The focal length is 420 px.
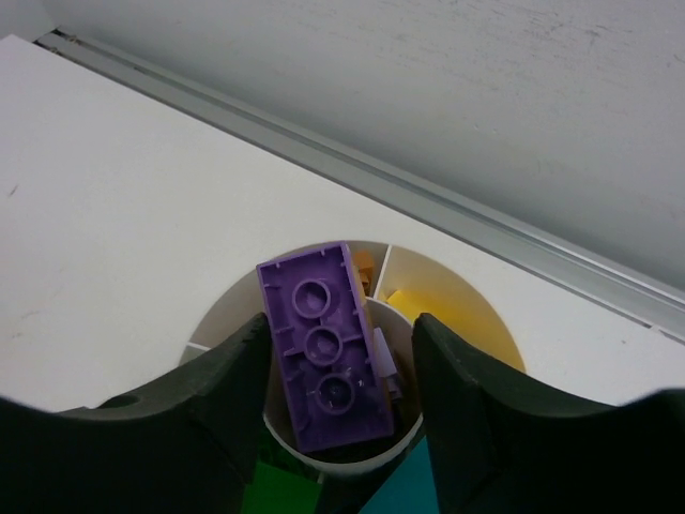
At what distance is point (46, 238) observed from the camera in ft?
1.100

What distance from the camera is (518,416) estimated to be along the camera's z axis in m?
0.061

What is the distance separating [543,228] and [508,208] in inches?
1.31

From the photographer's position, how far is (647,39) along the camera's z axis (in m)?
0.226

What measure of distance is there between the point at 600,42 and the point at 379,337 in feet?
0.725

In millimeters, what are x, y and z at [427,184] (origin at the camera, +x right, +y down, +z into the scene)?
(71, -67, 373)

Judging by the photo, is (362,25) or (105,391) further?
(362,25)

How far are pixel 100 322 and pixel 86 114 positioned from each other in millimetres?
243

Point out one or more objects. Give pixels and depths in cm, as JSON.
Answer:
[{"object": "yellow brick", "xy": [412, 304], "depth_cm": 21.9}, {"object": "purple brick", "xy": [324, 347], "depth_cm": 14.0}]

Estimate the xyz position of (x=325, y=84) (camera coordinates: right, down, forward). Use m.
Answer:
(-0.020, -0.160, 0.382)

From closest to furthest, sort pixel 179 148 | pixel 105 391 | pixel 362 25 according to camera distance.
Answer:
pixel 105 391
pixel 362 25
pixel 179 148

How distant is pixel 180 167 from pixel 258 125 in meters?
0.094

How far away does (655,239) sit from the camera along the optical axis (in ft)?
1.010

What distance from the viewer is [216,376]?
0.089 meters

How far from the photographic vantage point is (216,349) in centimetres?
10.8

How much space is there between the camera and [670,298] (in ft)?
1.003

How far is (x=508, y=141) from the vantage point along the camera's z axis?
1.049 ft

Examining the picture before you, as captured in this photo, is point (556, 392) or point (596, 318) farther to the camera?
point (596, 318)
